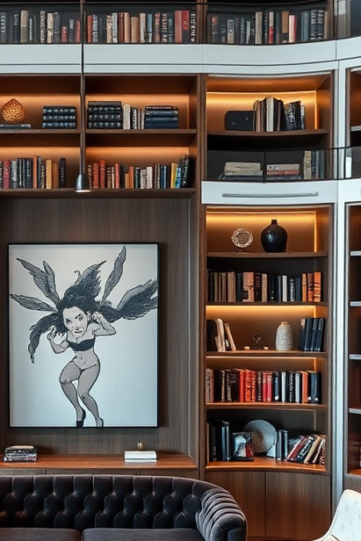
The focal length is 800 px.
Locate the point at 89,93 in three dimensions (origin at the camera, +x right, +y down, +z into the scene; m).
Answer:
(-0.79, -1.49, 6.93)

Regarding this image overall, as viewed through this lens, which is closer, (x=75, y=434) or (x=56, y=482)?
(x=56, y=482)

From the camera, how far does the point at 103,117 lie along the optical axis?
6.50m

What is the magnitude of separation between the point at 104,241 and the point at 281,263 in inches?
60.8

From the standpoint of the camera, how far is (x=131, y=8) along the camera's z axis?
6.58 metres

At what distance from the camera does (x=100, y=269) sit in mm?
6756

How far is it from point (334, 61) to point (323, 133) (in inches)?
21.7

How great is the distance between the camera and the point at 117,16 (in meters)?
6.53

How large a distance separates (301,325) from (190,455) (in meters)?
1.44

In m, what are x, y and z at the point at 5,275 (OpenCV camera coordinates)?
(-1.48, 0.04, 6.68)

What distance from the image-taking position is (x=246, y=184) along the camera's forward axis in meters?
6.56

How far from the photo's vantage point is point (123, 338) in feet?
22.1

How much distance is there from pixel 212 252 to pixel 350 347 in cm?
132

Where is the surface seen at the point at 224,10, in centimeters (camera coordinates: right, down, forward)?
(32, -204, 662)

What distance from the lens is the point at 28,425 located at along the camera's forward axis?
657 cm

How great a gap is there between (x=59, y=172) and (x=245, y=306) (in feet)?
6.20

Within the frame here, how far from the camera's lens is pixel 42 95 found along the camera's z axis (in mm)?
6834

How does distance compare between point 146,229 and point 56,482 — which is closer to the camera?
point 56,482

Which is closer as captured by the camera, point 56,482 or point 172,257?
point 56,482

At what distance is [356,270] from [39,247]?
101 inches

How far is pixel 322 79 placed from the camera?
680 centimetres
